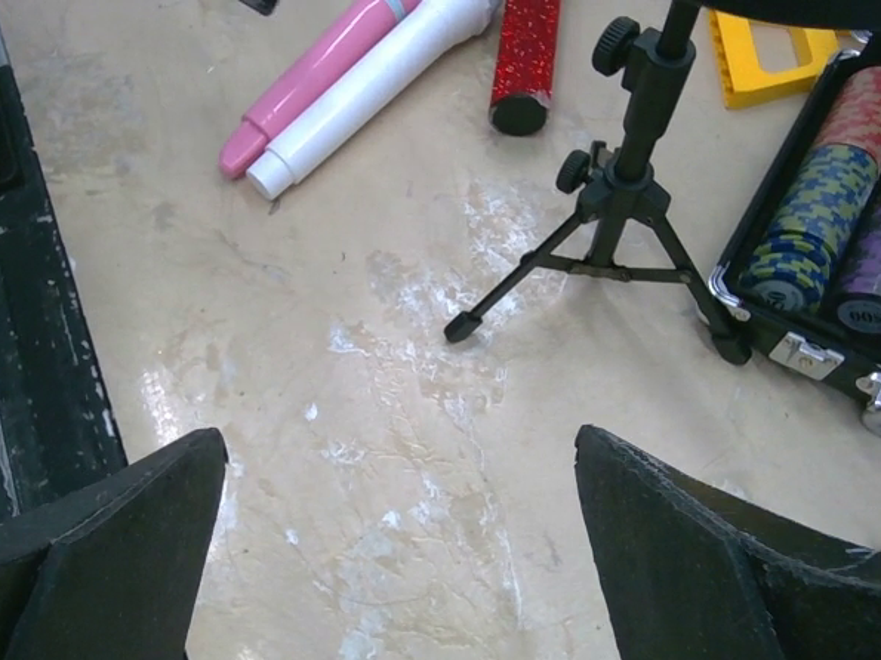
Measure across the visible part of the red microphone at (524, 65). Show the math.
Real size: about 3.6 cm
Endpoints: (497, 62), (553, 70)
Apparent size = sqrt((553 - 497)^2 + (70 - 62)^2) = 57 px
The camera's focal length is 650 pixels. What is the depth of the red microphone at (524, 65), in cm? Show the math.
Distance from the camera = focal length * real size / apparent size = 650 * 3.6 / 57 = 41.1 cm
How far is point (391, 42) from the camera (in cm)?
43.7
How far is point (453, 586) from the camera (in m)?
0.33
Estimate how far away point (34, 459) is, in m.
0.37
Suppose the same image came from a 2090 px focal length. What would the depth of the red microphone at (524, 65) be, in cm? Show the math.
Distance from the camera = focal length * real size / apparent size = 2090 * 3.6 / 57 = 132.0 cm
